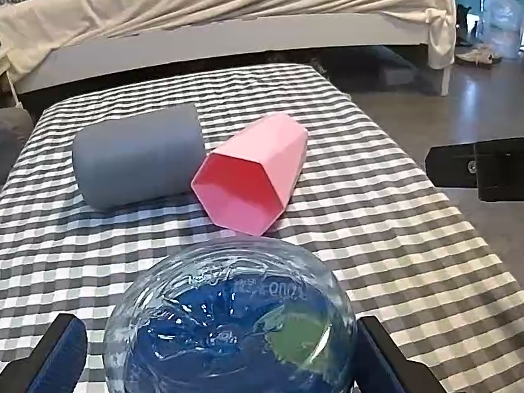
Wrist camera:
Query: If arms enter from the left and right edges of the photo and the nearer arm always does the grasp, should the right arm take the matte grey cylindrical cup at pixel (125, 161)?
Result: No.
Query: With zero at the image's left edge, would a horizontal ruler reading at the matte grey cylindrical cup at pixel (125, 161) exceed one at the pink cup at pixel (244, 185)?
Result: No.
